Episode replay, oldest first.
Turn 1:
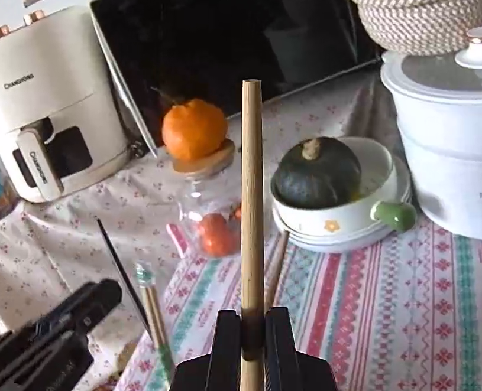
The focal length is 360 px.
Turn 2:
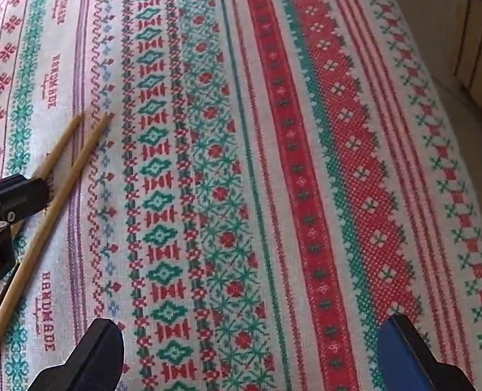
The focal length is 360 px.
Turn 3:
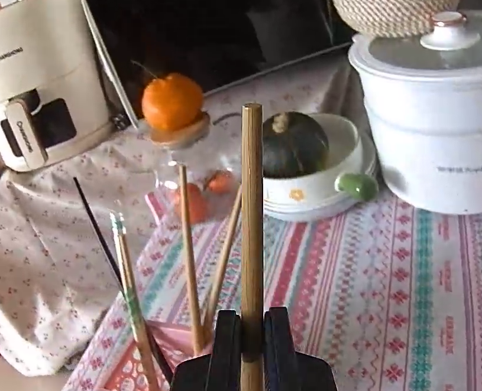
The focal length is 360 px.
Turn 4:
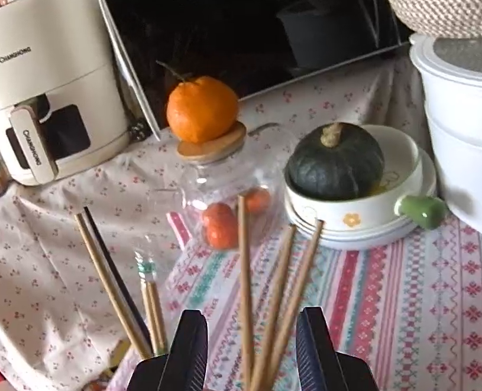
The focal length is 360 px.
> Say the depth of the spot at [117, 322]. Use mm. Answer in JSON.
{"value_mm": 698}
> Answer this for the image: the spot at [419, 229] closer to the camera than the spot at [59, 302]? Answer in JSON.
{"value": true}
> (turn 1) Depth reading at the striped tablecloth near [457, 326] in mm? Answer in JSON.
{"value_mm": 358}
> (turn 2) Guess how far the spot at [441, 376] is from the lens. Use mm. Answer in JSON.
{"value_mm": 82}
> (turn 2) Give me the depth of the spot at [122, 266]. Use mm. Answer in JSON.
{"value_mm": 199}
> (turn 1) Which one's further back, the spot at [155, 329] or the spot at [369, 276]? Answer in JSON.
{"value": "spot at [369, 276]"}
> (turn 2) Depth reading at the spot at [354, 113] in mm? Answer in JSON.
{"value_mm": 193}
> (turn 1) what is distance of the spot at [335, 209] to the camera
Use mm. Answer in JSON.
{"value_mm": 451}
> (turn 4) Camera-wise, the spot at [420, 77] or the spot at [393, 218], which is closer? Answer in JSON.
{"value": "spot at [393, 218]"}
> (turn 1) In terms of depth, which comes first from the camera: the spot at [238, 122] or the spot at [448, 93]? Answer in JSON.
{"value": "spot at [448, 93]"}
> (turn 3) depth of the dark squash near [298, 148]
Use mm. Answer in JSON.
{"value_mm": 507}
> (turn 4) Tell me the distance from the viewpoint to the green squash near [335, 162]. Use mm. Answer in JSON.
{"value_mm": 429}
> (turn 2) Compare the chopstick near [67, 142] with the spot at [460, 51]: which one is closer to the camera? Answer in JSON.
{"value": "chopstick near [67, 142]"}
